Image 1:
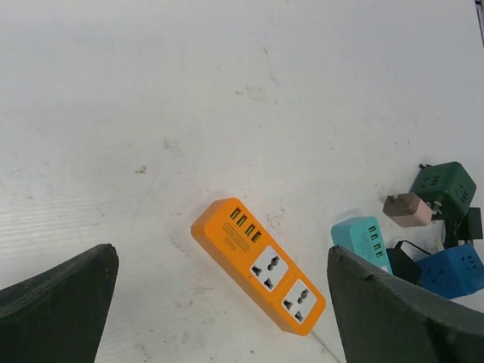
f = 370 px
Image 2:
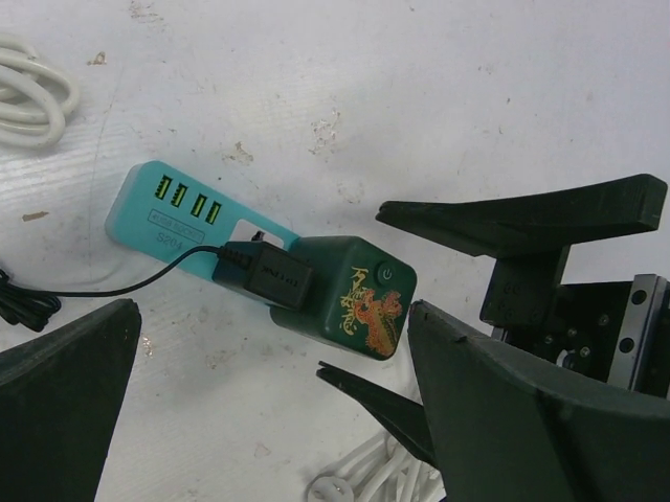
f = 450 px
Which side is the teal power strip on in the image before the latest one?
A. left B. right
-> B
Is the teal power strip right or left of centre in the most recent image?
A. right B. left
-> B
